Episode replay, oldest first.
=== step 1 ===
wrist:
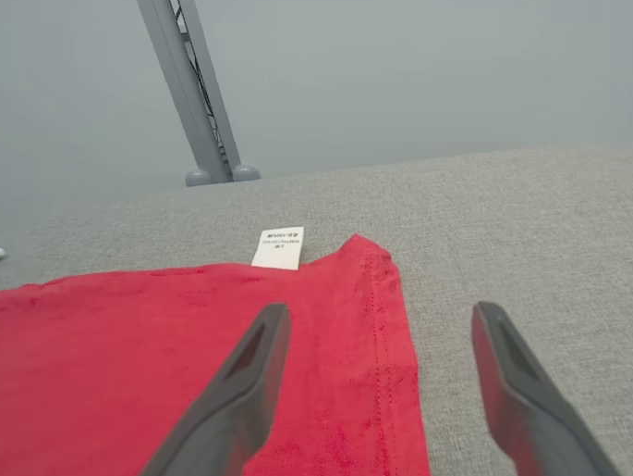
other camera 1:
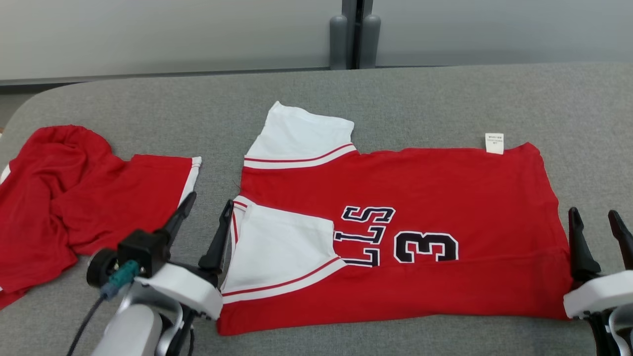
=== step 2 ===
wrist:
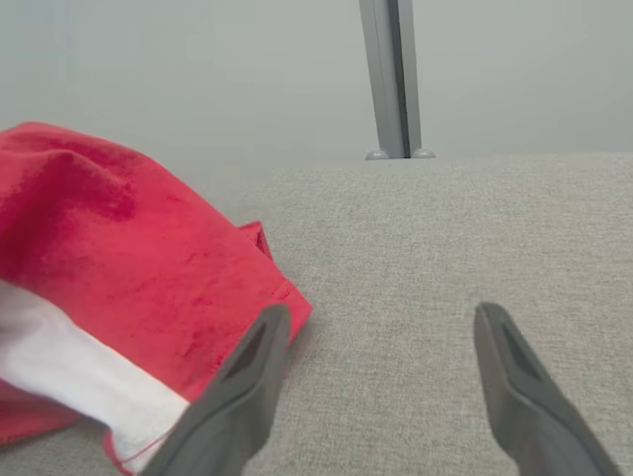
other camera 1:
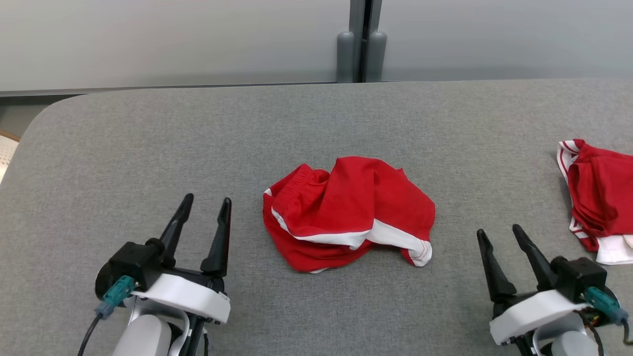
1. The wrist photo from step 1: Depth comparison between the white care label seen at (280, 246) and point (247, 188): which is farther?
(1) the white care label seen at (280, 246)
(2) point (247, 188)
2
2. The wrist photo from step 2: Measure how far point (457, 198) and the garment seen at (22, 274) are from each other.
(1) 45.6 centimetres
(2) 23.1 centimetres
2
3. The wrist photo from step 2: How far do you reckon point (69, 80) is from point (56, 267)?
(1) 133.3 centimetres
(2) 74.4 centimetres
2
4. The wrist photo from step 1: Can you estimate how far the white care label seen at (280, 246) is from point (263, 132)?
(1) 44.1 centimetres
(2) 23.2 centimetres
1
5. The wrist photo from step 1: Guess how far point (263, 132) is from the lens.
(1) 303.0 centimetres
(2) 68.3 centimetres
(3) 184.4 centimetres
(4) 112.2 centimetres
2
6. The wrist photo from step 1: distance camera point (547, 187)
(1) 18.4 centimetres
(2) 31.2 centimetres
2
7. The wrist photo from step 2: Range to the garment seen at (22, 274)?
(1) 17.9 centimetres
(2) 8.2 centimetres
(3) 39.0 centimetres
1
